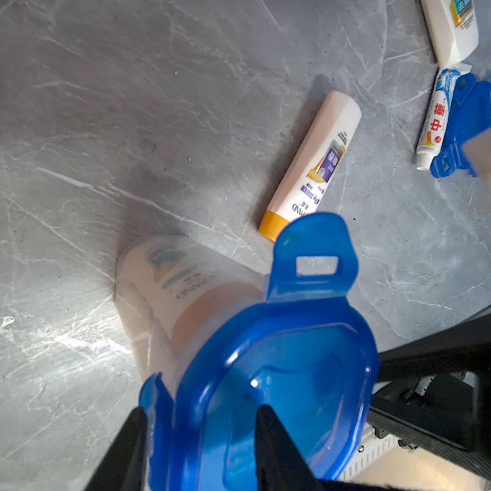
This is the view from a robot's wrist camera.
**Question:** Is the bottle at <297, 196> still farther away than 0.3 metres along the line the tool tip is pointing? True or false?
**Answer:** False.

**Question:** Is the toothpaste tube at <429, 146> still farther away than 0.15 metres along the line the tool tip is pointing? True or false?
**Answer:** True.

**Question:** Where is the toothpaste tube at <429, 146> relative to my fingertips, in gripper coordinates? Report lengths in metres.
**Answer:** The TCP reaches the toothpaste tube at <429, 146> after a tool-frame translation of 0.227 metres to the right, 0.034 metres up and 0.256 metres forward.

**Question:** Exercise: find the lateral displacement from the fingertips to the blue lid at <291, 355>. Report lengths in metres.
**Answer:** From here, 0.028 metres to the right.

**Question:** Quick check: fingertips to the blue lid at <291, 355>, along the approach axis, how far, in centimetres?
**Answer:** Still 1.1 centimetres.

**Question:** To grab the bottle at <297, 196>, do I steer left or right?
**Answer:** I'm going with right.

